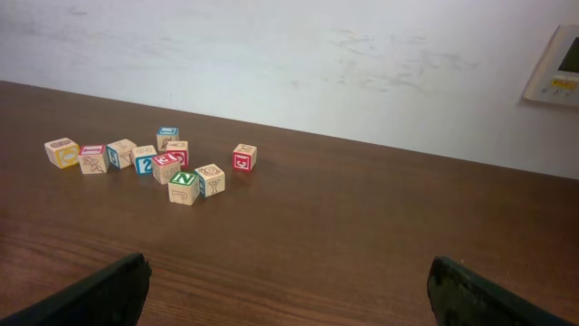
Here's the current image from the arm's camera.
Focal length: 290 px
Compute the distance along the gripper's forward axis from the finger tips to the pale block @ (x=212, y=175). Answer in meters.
0.278 meters more.

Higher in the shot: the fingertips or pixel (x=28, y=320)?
In the shot, the fingertips appear higher than pixel (x=28, y=320).

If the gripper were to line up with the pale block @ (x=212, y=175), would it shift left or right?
It's left for the pale block @ (x=212, y=175).

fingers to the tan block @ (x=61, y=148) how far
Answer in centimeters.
Roughly 44.6 centimeters.

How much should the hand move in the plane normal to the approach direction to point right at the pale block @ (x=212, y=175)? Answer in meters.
Shift 0.102 meters to the left and 0.108 meters down.

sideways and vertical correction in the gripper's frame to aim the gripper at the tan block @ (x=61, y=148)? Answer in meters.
The in-plane displacement from the gripper axis to the tan block @ (x=61, y=148) amounts to 0.317 meters to the left and 0.081 meters down.

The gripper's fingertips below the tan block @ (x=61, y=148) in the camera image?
Yes.

